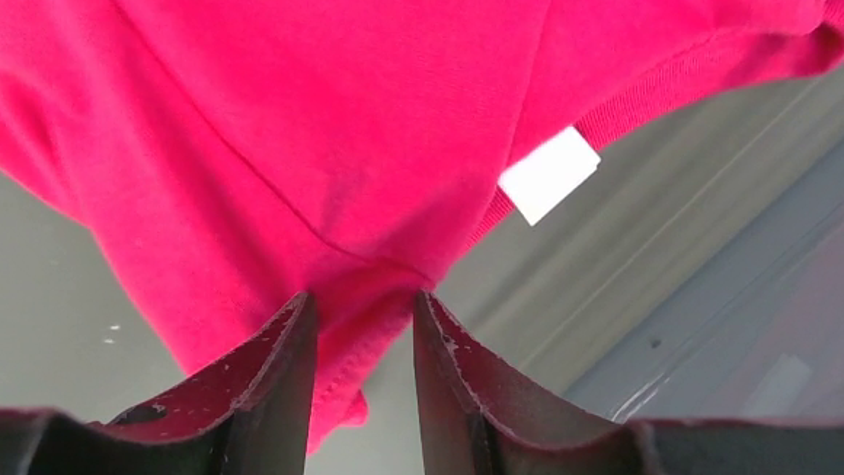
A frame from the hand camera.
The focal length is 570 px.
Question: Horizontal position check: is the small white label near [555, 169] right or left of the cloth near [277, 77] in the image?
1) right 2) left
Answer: 1) right

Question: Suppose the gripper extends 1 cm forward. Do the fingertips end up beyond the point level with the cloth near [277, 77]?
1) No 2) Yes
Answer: 1) No

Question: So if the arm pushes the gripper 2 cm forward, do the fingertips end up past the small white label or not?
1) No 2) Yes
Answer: 1) No

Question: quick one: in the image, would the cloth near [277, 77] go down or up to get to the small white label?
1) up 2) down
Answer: 2) down

